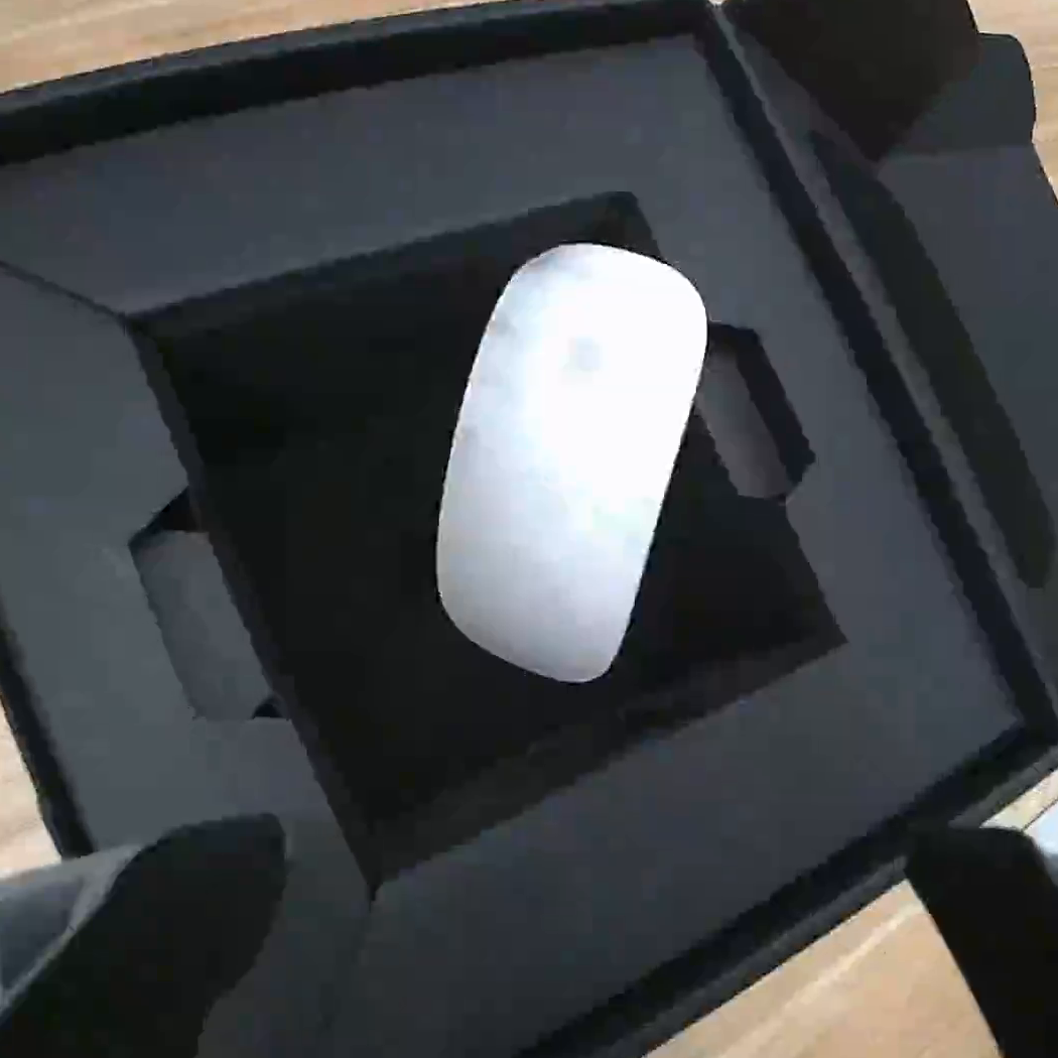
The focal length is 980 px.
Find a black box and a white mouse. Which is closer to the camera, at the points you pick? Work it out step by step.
Black box: at (173, 299), depth ~ 19.0 cm
White mouse: at (594, 341), depth ~ 23.1 cm
Comparison: 19.0 < 23.1
Closer to the camera: black box
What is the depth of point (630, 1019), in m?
0.19
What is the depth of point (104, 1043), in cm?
7.8
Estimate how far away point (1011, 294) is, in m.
0.47
